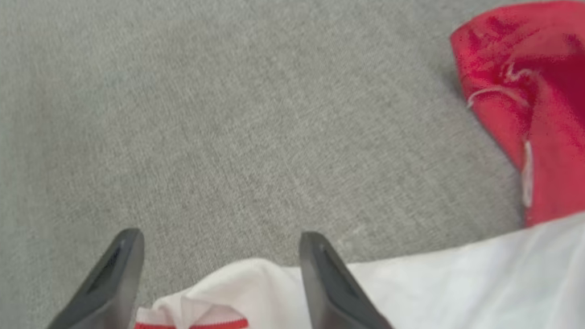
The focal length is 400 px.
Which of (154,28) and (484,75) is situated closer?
(484,75)

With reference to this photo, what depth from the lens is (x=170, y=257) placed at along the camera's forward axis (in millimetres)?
158

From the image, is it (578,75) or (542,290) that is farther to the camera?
(578,75)

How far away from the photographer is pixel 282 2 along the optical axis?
0.738 feet

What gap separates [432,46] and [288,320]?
0.141 meters

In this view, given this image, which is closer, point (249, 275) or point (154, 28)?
point (249, 275)

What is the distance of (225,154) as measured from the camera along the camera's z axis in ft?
0.586

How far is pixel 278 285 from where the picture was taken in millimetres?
125

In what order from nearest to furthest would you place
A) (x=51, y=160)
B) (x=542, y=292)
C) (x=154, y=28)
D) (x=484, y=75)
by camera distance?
(x=542, y=292)
(x=484, y=75)
(x=51, y=160)
(x=154, y=28)

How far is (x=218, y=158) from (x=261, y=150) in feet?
0.064

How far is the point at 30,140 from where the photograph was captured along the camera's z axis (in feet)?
0.674

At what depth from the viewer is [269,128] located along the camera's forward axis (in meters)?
0.183

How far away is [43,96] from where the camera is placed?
0.720 ft

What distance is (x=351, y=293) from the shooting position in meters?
0.086

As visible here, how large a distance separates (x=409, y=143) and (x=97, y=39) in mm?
189

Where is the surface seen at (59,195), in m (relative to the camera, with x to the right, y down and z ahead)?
(-0.119, 0.015, 0.183)

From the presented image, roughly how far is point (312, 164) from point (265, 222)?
0.105 ft

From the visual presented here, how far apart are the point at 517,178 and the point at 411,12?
95 mm

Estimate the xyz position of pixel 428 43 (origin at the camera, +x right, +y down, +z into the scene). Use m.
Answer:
(0.059, -0.054, 0.200)

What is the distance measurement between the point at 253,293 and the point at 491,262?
71 millimetres

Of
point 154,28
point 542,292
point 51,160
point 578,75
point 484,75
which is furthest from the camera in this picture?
point 154,28

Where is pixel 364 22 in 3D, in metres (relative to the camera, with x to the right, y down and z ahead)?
(0.033, -0.068, 0.210)

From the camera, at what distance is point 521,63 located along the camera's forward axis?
0.532ft
